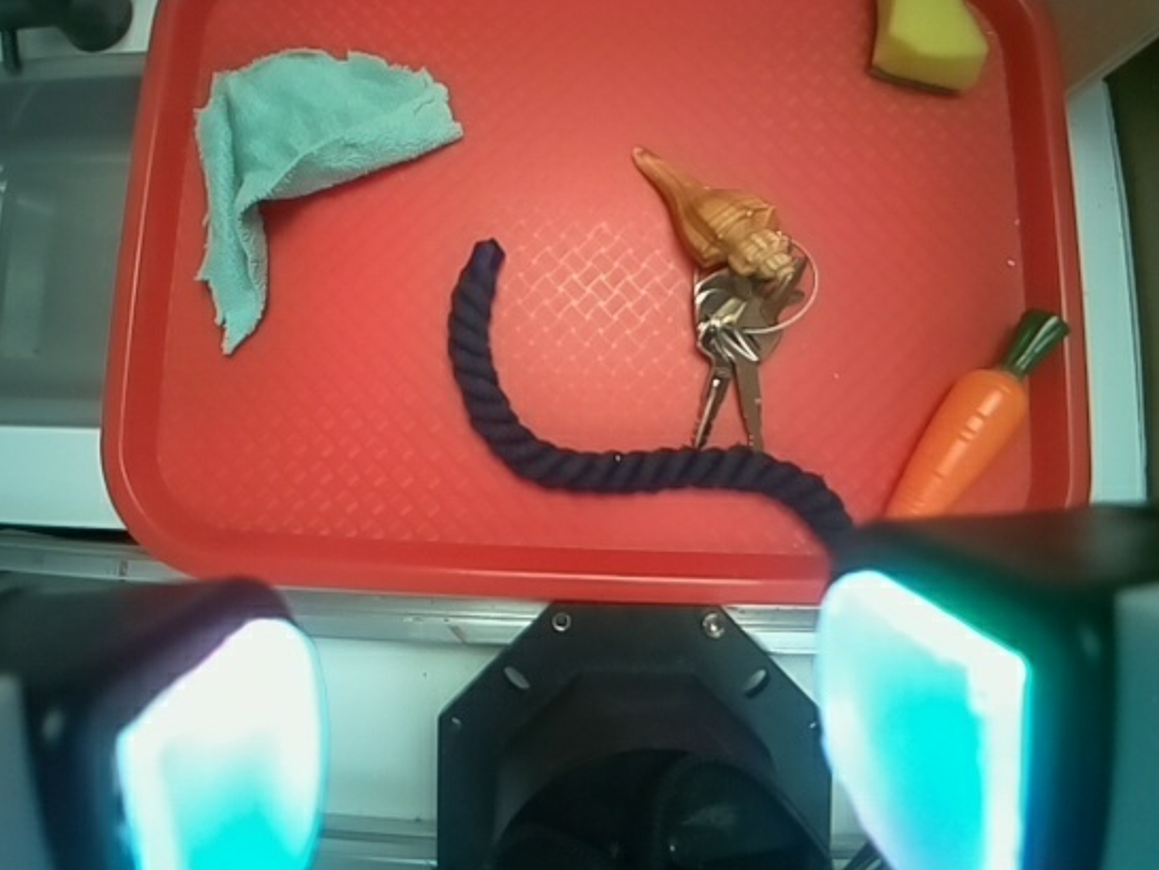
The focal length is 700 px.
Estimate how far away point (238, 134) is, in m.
0.290
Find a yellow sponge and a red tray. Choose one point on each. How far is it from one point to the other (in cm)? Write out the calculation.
Yellow sponge: pixel (928, 22), depth ~ 28.9 cm
Red tray: pixel (569, 9), depth ~ 31.2 cm
Gap in the image plane ~ 15.5 cm
Depth gap = 31.2 - 28.9 = 2.3 cm
Total distance = sqrt(gap in the image plane**2 + depth gap**2) = sqrt(15.5**2 + 2.3**2) = 15.7 cm
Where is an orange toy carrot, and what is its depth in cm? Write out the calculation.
Position in the image: (966, 436)
Edges: (944, 398), (1010, 441)
Apparent span = sqrt((1010 - 944)**2 + (441 - 398)**2) = 79 px
Actual span ~ 3.2 cm
Distance = focal length * actual span / apparent span = 700 * 3.2 / 79 = 28.4 cm
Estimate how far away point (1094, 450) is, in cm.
30.2
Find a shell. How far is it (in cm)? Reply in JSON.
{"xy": [722, 223], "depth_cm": 27.0}
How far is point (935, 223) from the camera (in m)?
0.305
